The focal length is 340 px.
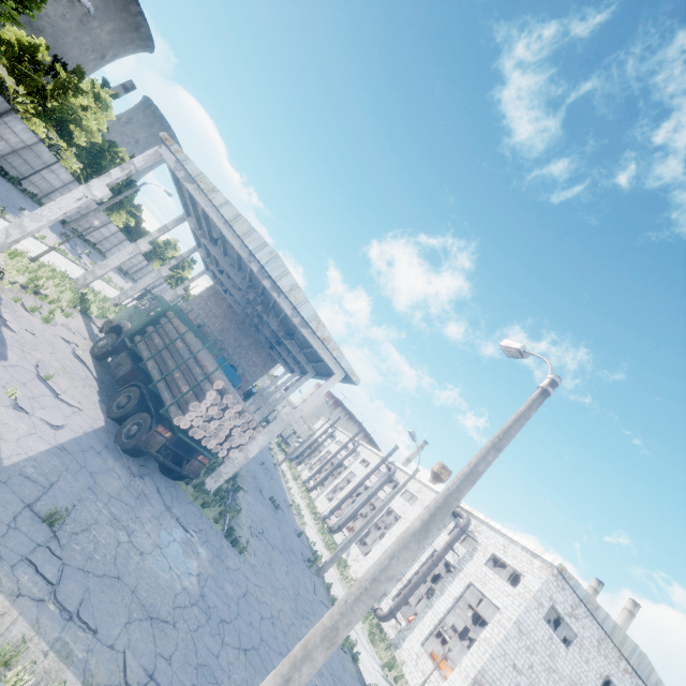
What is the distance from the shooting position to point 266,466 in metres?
34.7

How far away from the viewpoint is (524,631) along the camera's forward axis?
66.2 ft

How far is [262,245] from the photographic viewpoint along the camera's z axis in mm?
15930

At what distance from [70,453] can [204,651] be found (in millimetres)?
5419

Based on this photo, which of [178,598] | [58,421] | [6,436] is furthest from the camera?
[58,421]

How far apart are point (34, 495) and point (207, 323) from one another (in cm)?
2998

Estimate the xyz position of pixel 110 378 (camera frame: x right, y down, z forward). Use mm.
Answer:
(-9736, 1507, 14391)

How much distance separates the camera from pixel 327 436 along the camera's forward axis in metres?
64.9

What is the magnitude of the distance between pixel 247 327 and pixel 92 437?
26.8 meters

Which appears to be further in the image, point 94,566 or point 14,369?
point 14,369

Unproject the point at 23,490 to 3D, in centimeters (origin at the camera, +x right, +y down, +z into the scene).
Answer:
(-586, 270, 629)

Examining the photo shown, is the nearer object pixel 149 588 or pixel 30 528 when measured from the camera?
pixel 30 528

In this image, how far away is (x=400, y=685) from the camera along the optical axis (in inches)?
742

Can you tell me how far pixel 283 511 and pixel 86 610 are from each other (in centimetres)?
2154

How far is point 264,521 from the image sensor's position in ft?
62.5

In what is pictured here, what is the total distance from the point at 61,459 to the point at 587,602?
28.8m

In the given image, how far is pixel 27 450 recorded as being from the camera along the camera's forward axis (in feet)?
23.3

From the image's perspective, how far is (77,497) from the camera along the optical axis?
289 inches

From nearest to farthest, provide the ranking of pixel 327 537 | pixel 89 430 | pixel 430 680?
pixel 89 430 < pixel 430 680 < pixel 327 537

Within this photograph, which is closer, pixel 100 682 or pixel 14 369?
pixel 100 682

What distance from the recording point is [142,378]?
12891mm

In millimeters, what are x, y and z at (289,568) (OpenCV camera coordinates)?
(-2610, 11101, 16875)

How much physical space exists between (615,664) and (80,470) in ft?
107
